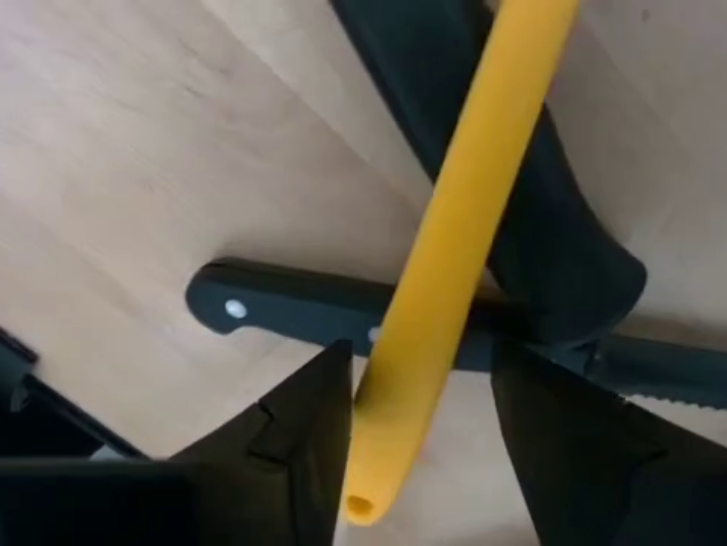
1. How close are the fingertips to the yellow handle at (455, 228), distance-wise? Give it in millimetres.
41 millimetres
